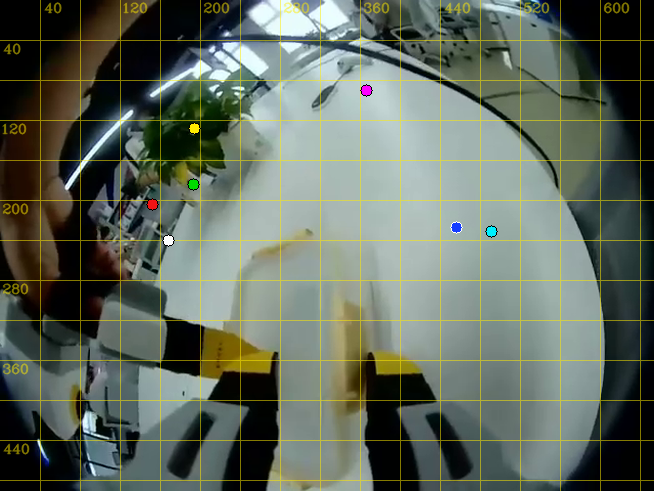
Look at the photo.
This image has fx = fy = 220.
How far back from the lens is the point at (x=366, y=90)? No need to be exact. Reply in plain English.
0.38 m or so.
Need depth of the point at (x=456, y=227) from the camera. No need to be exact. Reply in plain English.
Its depth is about 0.16 m.
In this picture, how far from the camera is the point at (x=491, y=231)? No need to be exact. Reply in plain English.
The camera is 0.14 m from the point at (x=491, y=231).
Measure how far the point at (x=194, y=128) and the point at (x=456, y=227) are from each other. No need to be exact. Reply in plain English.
Approximately 0.54 m.
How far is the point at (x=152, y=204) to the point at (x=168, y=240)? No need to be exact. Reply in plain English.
About 0.71 m apart.
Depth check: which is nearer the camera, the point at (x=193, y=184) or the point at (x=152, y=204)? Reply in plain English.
The point at (x=193, y=184) sits closer.
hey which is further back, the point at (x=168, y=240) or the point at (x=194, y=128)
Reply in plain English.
The point at (x=168, y=240) sits farther back.
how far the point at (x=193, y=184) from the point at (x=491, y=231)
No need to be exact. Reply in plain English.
They're about 0.88 m apart.
